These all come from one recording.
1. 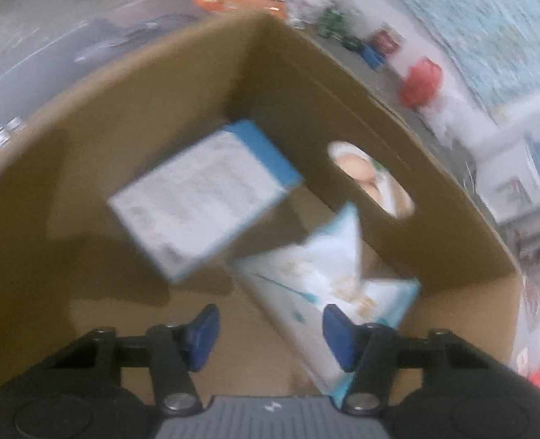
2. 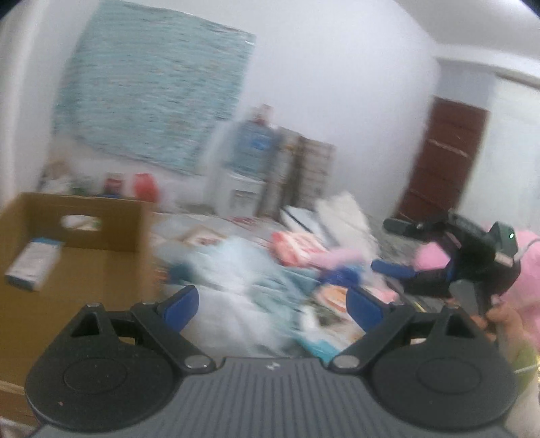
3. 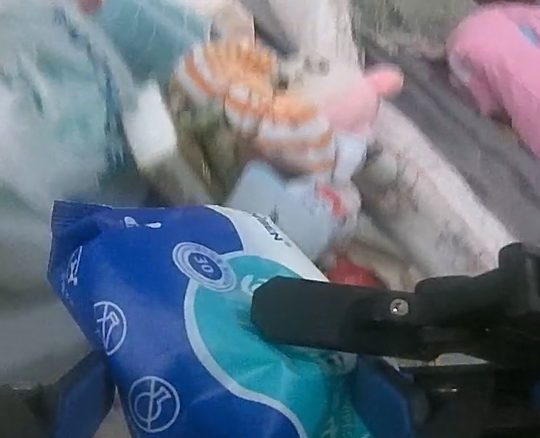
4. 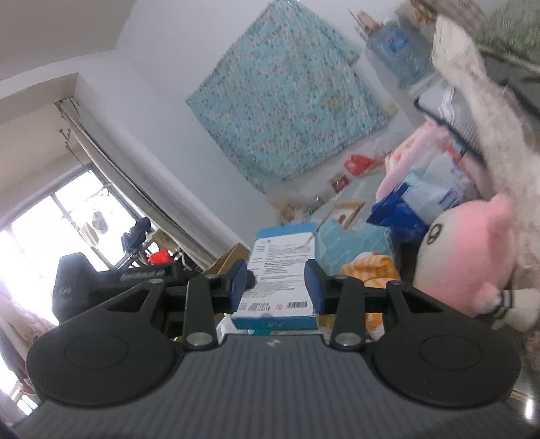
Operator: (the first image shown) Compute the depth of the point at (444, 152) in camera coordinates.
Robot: It's about 54.7 inches away.
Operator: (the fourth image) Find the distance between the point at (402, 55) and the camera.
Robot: About 46.1 inches.
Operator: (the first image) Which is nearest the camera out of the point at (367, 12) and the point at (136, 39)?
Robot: The point at (136, 39) is closer.
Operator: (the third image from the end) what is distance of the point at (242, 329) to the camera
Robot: About 11.7 inches from the camera.
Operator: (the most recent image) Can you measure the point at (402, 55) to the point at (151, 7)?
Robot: It comes to 85.1 inches.
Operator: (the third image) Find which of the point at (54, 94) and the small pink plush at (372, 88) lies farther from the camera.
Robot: The small pink plush at (372, 88) is the farther one.
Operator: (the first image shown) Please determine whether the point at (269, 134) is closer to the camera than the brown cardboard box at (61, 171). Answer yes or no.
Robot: no
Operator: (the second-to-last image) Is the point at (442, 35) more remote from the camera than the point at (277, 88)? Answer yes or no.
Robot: yes
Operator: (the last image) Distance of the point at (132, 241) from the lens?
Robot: Estimated at 90.4 inches.
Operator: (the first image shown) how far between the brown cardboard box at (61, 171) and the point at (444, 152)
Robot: Somewhere around 64.5 inches.
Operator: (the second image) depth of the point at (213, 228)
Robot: Close to 28.0 inches.
